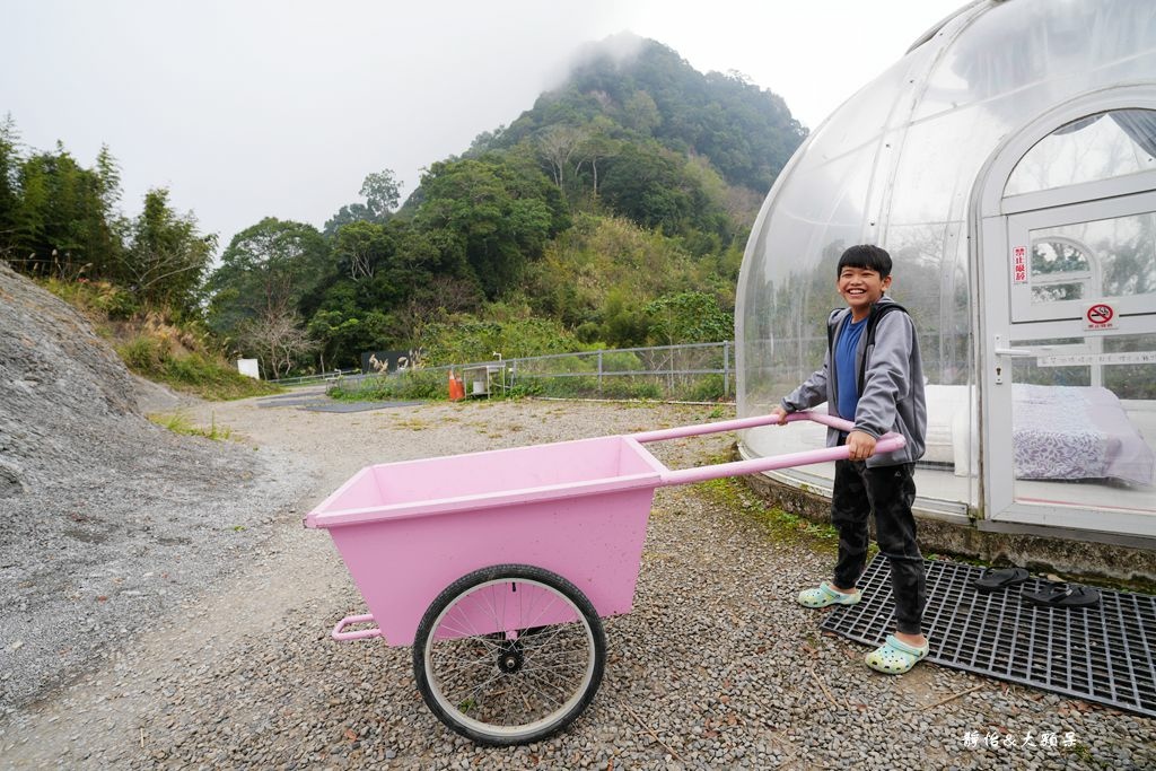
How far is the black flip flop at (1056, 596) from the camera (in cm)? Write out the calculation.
Endpoints: (1021, 595), (1100, 597)
Actual size ≈ 38.0 cm
Apparent size = √((1100 - 1021)² + (597 - 595)²) = 79 px
Focal length ≈ 570 px
Depth = focal length × actual size / apparent size = 570 × 38.0 / 79 = 274.2 cm
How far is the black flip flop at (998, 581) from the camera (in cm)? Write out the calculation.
Endpoints: (973, 583), (1029, 573)
Actual size ≈ 29.4 cm
Apparent size = √((1029 - 973)² + (583 - 573)²) = 57 px
Depth = focal length × actual size / apparent size = 570 × 29.4 / 57 = 294.0 cm
